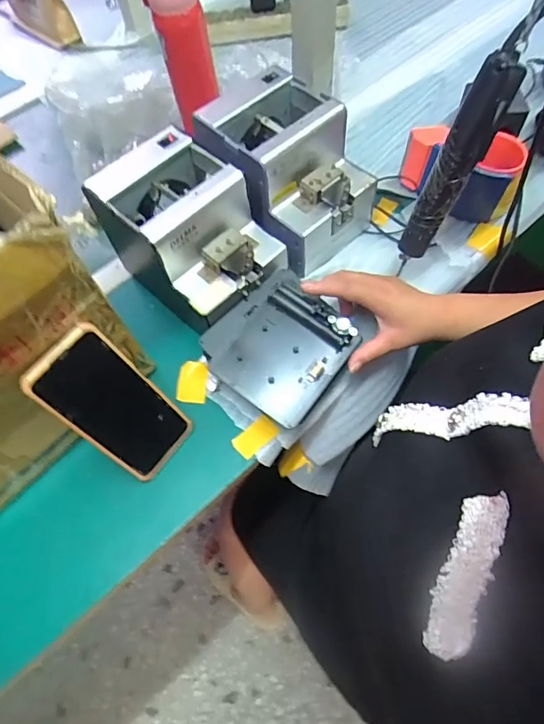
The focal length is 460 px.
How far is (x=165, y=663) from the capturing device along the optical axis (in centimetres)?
102.4

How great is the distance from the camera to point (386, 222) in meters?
0.60

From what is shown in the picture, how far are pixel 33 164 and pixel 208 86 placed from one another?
307 mm

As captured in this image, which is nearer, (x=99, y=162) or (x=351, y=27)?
(x=99, y=162)

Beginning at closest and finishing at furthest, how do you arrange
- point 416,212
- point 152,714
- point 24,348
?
point 24,348, point 416,212, point 152,714

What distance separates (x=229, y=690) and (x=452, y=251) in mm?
1012

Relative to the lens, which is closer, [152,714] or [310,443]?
[310,443]

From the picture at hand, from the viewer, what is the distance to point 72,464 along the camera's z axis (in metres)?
0.49

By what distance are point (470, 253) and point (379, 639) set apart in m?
0.49

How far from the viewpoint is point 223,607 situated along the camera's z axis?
1062 mm

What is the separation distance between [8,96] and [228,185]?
662 millimetres

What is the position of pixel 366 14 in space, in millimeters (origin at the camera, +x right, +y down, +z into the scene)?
(167, -612, 815)

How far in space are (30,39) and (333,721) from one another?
1513 millimetres

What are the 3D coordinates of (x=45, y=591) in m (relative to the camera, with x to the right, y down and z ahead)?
(-0.218, 0.220, 0.435)

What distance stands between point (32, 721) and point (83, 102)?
1.21m

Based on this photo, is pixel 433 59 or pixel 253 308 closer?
pixel 253 308

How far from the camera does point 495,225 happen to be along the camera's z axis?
23.15 inches

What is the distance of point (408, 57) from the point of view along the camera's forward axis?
764 millimetres

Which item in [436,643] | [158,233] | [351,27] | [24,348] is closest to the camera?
[436,643]

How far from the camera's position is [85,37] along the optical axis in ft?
3.39

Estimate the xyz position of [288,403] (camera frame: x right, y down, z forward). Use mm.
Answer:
(18, 44, 475)

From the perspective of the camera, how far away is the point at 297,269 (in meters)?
0.56

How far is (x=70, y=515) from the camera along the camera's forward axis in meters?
0.47
